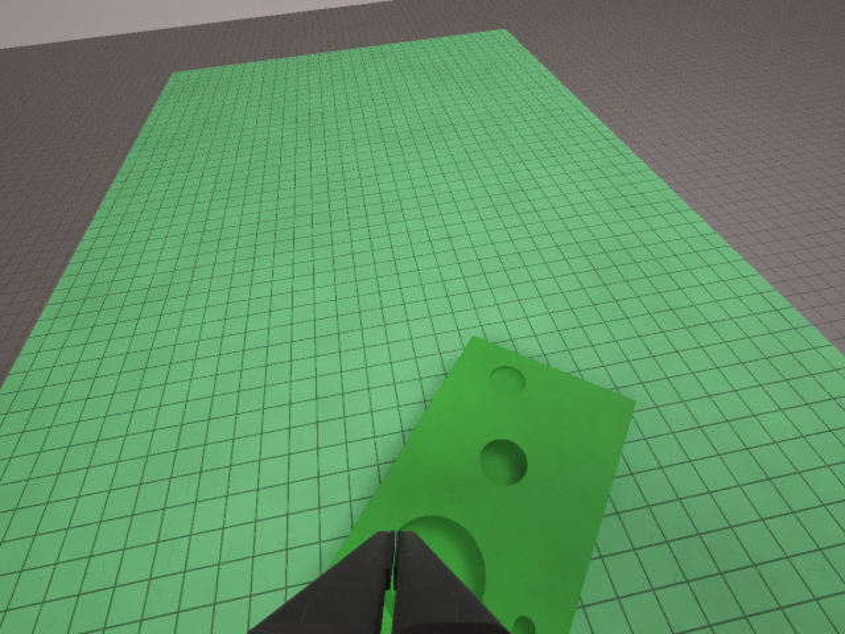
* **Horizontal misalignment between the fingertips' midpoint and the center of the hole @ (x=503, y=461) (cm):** 7
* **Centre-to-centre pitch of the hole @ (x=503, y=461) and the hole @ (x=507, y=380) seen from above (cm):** 5
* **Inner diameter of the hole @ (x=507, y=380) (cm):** 2
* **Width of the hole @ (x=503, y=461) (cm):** 3
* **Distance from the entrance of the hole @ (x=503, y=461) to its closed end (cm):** 1
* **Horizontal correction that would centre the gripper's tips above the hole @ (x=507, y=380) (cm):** 12
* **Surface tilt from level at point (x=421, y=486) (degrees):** 0
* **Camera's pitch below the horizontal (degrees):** 50
